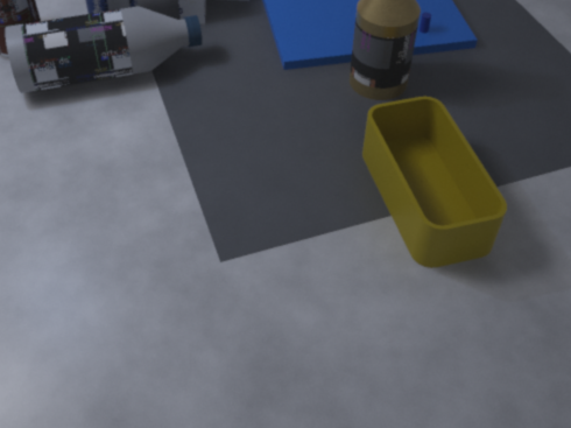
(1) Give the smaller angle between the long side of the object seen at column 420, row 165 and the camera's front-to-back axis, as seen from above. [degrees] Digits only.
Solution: 17
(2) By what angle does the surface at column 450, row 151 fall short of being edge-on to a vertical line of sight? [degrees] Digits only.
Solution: 0
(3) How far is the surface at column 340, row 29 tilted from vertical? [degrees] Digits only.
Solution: 90
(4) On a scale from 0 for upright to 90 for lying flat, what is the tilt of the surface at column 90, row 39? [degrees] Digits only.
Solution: 50
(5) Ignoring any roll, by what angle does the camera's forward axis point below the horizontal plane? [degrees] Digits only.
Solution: 50
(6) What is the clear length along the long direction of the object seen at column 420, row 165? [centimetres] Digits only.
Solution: 13.4
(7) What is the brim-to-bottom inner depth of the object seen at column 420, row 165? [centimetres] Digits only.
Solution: 4.4
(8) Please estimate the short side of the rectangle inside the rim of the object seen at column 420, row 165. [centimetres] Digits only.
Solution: 6.1
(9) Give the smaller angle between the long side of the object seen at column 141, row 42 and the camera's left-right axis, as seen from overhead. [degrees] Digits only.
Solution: 16
